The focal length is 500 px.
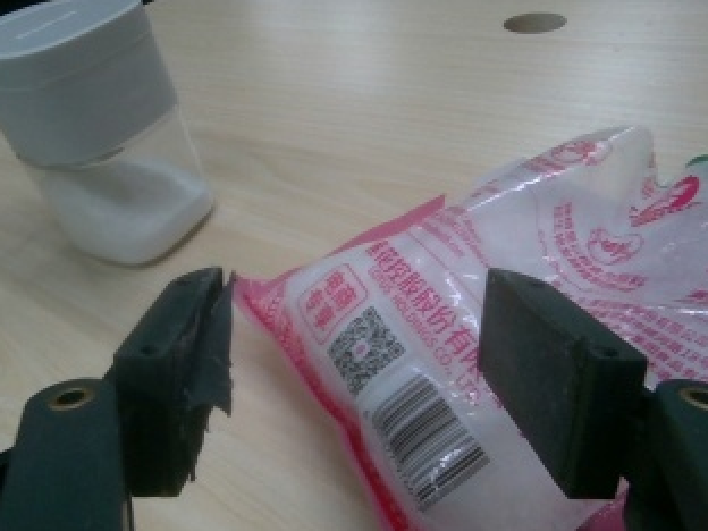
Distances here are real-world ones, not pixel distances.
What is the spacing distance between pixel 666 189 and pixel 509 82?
0.615ft

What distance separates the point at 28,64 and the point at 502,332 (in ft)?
0.656

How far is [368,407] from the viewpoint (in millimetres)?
139

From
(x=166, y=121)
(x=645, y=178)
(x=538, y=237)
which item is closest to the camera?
(x=538, y=237)

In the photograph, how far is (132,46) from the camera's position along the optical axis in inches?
8.05

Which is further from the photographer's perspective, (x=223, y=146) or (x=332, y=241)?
(x=223, y=146)

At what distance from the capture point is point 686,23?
39.3 cm

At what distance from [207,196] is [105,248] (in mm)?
63

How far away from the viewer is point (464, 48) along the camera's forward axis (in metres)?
0.413

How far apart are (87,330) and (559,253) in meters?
0.208

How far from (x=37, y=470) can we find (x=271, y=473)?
132mm

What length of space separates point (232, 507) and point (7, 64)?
18.8cm

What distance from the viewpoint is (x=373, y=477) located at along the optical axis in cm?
14.2

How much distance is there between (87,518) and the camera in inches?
1.70

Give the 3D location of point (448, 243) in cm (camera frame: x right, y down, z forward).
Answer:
(2.9, -0.7, 15.7)

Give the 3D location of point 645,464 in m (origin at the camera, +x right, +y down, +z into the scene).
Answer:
(0.039, 0.027, 0.069)

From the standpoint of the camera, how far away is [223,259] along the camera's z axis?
254 millimetres

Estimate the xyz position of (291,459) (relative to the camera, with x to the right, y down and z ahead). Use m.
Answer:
(-0.022, 0.069, 0.172)

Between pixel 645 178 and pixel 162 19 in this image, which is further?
pixel 162 19

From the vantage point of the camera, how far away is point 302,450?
17.4 centimetres

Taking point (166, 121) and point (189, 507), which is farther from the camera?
point (166, 121)

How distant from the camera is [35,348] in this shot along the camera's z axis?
222mm

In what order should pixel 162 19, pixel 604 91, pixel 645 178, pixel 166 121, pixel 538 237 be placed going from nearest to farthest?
1. pixel 538 237
2. pixel 645 178
3. pixel 166 121
4. pixel 604 91
5. pixel 162 19
